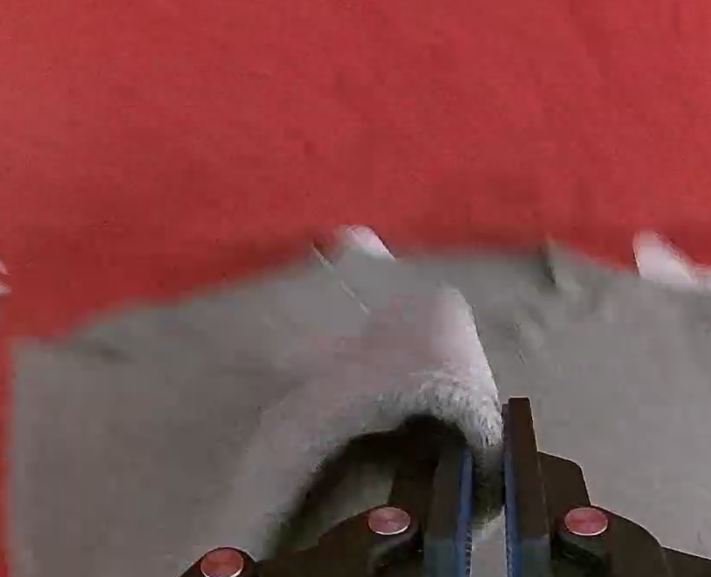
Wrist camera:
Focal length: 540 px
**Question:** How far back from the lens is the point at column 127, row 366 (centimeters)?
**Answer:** around 27.4 centimeters

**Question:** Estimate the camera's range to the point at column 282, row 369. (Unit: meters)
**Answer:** around 0.259 meters

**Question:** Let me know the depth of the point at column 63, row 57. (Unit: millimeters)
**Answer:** around 198 millimeters

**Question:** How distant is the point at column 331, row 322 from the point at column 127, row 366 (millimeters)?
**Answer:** around 117 millimeters

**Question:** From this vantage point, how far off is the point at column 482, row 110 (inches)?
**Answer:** around 8.7 inches

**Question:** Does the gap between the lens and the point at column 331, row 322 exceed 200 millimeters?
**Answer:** yep

